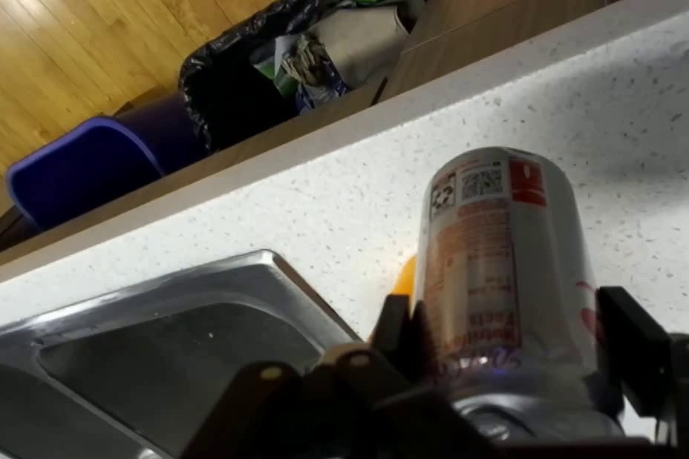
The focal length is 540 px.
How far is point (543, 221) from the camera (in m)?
0.167
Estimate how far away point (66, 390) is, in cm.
62.7
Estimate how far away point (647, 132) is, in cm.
23.2
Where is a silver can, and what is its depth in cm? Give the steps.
Position in the image: (505, 286)
Edges: (425, 319), (593, 281)
Span in the image = sqrt((593 - 425)^2 + (319 - 281)^2) = 172 px
Actual span ≈ 5.0 cm
Depth = focal length * actual span / span in the image = 540 * 5.0 / 172 = 15.7 cm
